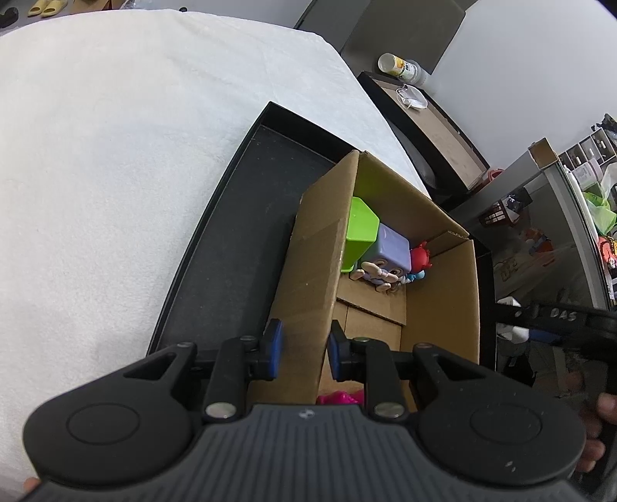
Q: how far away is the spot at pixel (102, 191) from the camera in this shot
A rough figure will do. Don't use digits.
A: one hundred eighty-six millimetres
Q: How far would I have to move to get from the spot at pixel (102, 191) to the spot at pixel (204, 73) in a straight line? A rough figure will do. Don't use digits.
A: two hundred twelve millimetres
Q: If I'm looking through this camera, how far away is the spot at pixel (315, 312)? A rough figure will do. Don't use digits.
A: one hundred forty-six millimetres
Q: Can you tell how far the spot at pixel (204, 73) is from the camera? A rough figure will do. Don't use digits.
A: two hundred ninety-three millimetres
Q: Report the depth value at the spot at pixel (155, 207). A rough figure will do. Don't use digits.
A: two hundred six millimetres
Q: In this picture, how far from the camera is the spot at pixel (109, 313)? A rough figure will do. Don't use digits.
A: one hundred sixty millimetres
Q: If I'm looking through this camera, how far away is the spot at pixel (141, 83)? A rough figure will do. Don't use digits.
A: two hundred forty-one millimetres
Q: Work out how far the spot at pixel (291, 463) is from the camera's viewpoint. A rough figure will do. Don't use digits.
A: forty-two millimetres
